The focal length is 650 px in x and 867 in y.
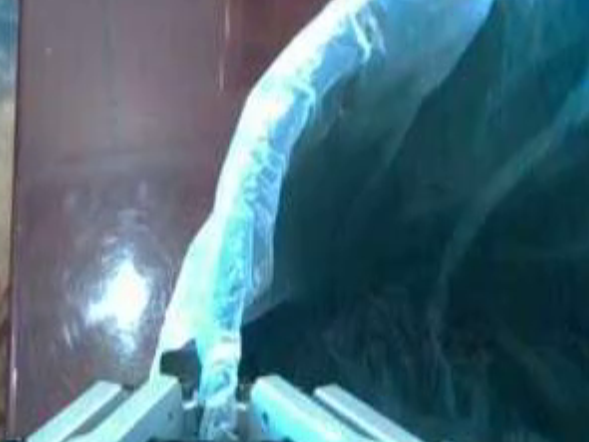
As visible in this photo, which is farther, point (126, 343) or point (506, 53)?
point (126, 343)

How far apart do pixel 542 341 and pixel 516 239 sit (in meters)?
0.044

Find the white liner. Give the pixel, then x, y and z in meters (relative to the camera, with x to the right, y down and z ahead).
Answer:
(368,85), at (0.026, -0.038, 0.245)

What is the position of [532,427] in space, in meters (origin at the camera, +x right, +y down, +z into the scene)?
(0.112, 0.074, 0.347)

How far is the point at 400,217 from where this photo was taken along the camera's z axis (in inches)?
12.30

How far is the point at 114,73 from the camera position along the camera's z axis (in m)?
0.688

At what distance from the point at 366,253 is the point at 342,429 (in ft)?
0.515

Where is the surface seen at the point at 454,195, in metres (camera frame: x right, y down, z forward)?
(0.071, -0.010, 0.315)

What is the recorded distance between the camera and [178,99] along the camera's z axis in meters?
0.676

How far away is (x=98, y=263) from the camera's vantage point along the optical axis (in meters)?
0.565

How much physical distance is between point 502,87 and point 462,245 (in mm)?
70

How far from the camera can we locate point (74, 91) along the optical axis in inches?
26.27

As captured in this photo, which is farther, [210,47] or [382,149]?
[210,47]

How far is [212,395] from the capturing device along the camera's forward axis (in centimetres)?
18.6

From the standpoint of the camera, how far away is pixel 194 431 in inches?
7.20

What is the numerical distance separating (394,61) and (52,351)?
0.380 meters

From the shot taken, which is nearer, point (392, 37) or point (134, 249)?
point (392, 37)

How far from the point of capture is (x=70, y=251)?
22.33 inches
